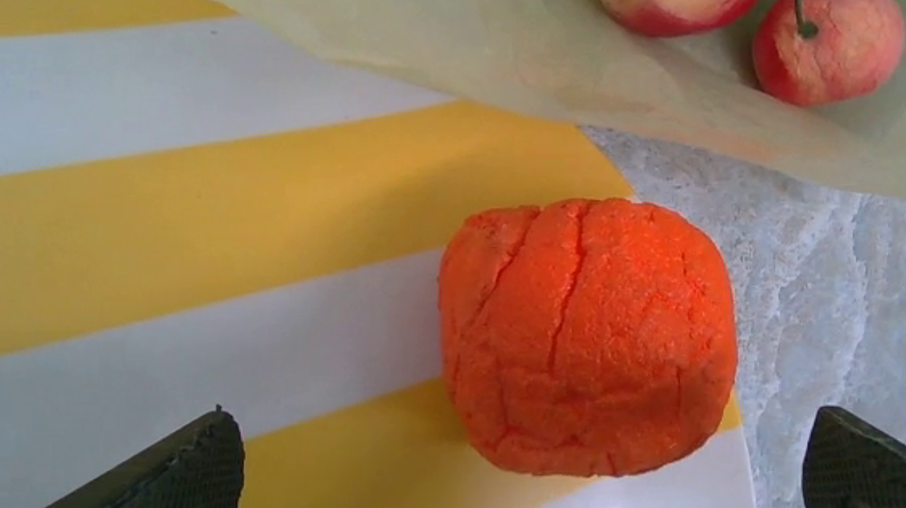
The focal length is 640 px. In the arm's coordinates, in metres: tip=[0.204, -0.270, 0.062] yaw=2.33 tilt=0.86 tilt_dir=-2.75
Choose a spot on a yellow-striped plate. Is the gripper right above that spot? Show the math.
Yellow-striped plate: pixel (194, 224)
Going straight down, the gripper lands at: (477, 442)
Gap right in the image ≈ -0.054 m
Gap up in the image ≈ 0.043 m
Image right, in the arm's axes = (cos(yaw), sin(yaw)) = (cos(2.33), sin(2.33)) = (-0.688, 0.725)
Image up, in the arm's axes = (-sin(yaw), cos(yaw)) = (-0.725, -0.688)
Move = gap right × image right + gap up × image up = -0.054 × (-0.688, 0.725) + 0.043 × (-0.725, -0.688) = (0.006, -0.069) m
New position = tip + move = (0.204, -0.270) + (0.006, -0.069) = (0.210, -0.339) m
Length of the move = √(0.006² + (-0.069)²) = 0.069 m
Lined up (within 0.02 m)? 0.069 ≥ 0.02, so no
